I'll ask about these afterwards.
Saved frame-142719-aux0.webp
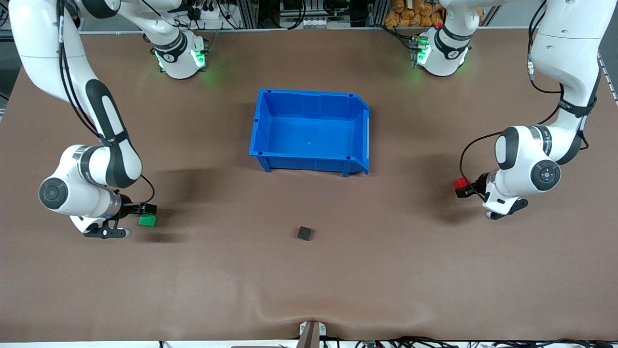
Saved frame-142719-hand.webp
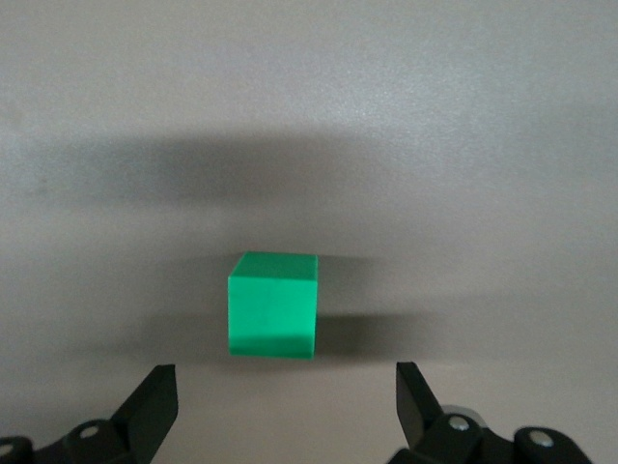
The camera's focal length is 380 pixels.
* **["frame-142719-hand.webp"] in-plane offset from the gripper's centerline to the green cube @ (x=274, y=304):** Left by 4mm; up by 32mm
